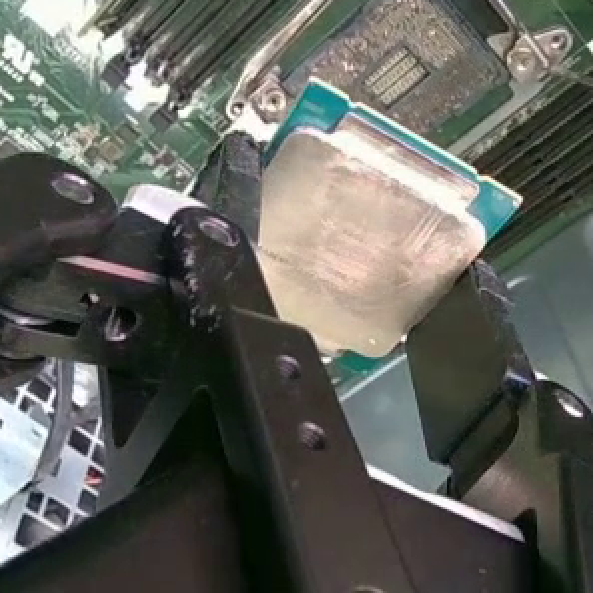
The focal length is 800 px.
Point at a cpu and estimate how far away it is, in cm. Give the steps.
Position in the image: (368, 238)
Edges: (262, 174), (445, 288)
Size in the image = sqrt((445 - 262)**2 + (288 - 174)**2) = 216 px
True size ~ 4.1 cm
Depth = focal length * true size / size in the image = 800 * 4.1 / 216 = 15.2 cm
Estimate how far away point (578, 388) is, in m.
0.251
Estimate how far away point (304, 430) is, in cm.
8.0
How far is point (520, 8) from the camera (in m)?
0.254
